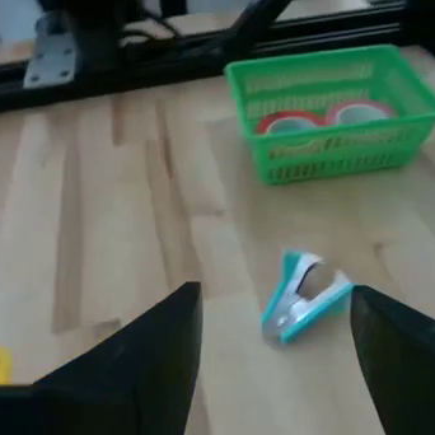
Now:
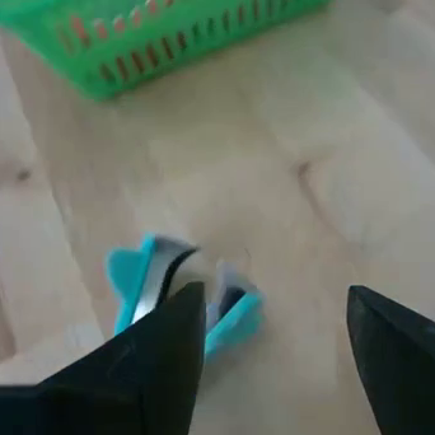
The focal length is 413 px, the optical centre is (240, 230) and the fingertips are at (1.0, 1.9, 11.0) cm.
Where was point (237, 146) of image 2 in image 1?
[342, 226]
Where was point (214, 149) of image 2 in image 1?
[329, 225]
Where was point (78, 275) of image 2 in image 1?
[245, 269]
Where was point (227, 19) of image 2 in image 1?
[349, 162]
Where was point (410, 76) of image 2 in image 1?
out of view
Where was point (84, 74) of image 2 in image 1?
[268, 170]
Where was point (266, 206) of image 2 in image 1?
[354, 259]
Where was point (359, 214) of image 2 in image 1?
[405, 276]
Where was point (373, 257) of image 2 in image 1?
[409, 297]
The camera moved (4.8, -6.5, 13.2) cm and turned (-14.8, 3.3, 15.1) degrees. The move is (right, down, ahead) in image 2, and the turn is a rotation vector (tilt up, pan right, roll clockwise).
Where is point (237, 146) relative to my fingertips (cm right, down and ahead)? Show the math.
Match in image 1: (342, 226)
Lens distortion: small
Corrected for the turn = (342, 226) rotated by (14.8, -3.3, -15.1) degrees = (302, 94)
Disparity in x = 302 - 237 = 65 px
Pixels from centre = 302 - 240 = 62 px
Depth = (focal length · move right - pixels from centre · move ahead) / disparity = (413 · 4.8 - 62 · 13.2) / 65 = (1982.4 - 818.4) / 65 = 1164 / 65 = 17.9 cm
Right of the camera = (x - centre x) · depth / focal length = (237 - 240) · 17.9 / 413 = -0.1 cm
Down from the camera = (y - centre y) · depth / focal length = (146 - 230) · 17.9 / 413 = -3.6 cm
Offset = (right, down, depth) - fingertips = (-0.1, -3.6, 17.9) - (1.0, 1.9, 11.0) = (-1.1, -5.5, 6.9) cm
Is that point where the fingertips would close? no
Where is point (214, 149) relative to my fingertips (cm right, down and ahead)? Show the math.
Match in image 1: (329, 225)
Lens distortion: small
Corrected for the turn = (329, 225) rotated by (14.8, -3.3, -15.1) degrees = (289, 96)
Disparity in x = 289 - 214 = 75 px
Pixels from centre = 289 - 240 = 49 px
Depth = (focal length · move right - pixels from centre · move ahead) / disparity = (413 · 4.8 - 49 · 13.2) / 75 = (1982.4 - 646.8) / 75 = 1335.6 / 75 = 17.8 cm
Right of the camera = (x - centre x) · depth / focal length = (214 - 240) · 17.8 / 413 = -1.1 cm
Down from the camera = (y - centre y) · depth / focal length = (149 - 230) · 17.8 / 413 = -3.5 cm
Offset = (right, down, depth) - fingertips = (-1.1, -3.5, 17.8) - (1.0, 1.9, 11.0) = (-2.1, -5.4, 6.8) cm
Is that point where the fingertips would close? no
